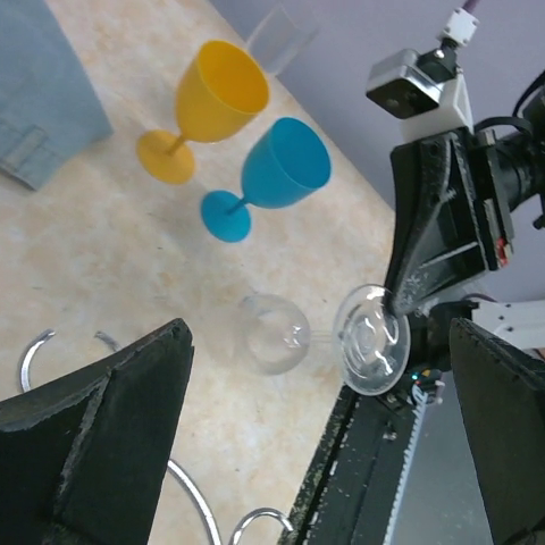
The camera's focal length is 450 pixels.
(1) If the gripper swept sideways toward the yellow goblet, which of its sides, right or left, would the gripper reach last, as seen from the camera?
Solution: Left.
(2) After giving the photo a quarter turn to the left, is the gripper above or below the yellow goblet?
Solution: Above.
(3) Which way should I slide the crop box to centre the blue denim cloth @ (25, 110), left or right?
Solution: Left.
